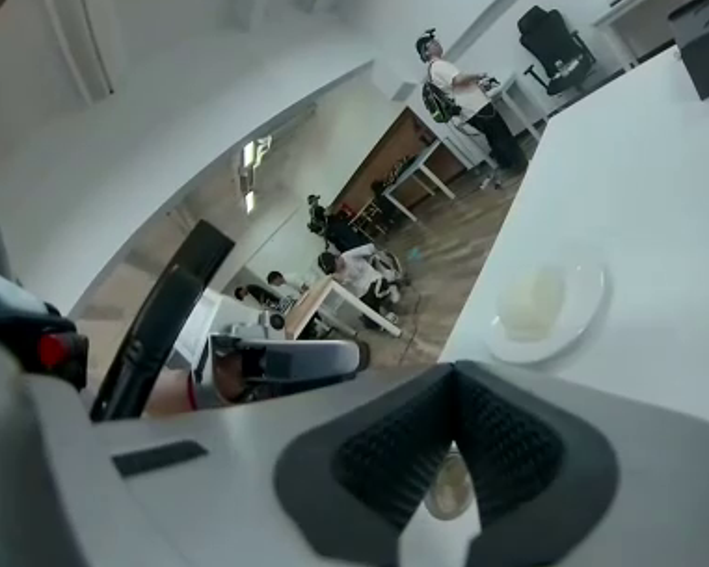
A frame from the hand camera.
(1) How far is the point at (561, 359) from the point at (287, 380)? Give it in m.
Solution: Approx. 0.218 m
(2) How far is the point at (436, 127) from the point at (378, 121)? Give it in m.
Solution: Approx. 0.833 m
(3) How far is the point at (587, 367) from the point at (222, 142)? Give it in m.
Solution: Approx. 2.972 m
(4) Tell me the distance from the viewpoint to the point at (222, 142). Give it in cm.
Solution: Approx. 242.6 cm
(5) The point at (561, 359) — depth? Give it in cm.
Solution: Approx. 19.9 cm
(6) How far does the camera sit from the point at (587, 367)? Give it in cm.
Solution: Approx. 17.3 cm
